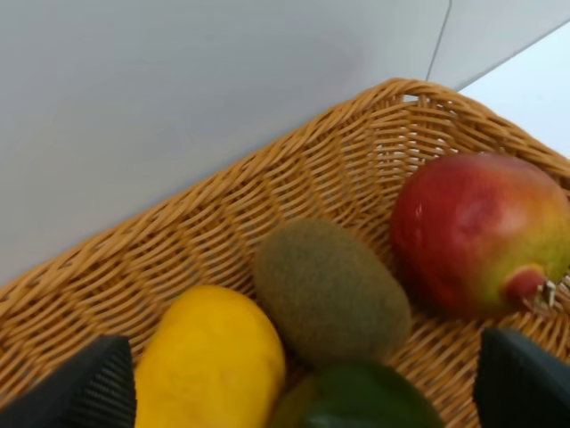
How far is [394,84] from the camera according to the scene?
0.28m

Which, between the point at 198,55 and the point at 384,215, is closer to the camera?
the point at 198,55

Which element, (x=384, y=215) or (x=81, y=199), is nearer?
(x=81, y=199)

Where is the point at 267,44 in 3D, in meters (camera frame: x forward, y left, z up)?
(0.223, 0.007, 0.069)

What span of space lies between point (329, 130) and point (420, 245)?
78 millimetres

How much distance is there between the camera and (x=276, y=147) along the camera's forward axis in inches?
10.15

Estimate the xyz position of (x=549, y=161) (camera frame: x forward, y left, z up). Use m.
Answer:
(0.248, -0.120, 0.023)

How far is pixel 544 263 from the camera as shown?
0.22m

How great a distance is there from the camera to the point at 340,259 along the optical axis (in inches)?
8.66

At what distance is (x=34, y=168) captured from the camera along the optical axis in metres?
0.20

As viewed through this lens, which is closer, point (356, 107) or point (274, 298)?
point (274, 298)

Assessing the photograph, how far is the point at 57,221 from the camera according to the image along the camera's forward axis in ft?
0.71

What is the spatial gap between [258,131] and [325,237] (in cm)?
6.6

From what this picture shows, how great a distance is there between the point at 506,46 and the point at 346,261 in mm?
244

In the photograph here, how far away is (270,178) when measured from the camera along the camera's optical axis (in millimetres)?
259

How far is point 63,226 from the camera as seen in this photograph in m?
0.22

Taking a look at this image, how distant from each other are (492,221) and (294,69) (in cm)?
10.8

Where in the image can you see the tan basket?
[223,232]
